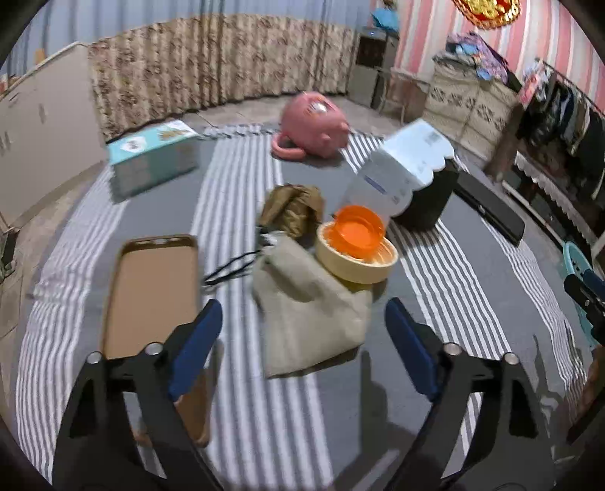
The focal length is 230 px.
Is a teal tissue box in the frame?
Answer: Yes.
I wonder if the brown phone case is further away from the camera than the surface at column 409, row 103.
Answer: No.
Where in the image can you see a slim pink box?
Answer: No slim pink box in view.
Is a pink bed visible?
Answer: No.
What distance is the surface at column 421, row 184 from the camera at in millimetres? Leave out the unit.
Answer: 160
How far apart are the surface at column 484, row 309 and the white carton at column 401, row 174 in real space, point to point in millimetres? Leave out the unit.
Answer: 146
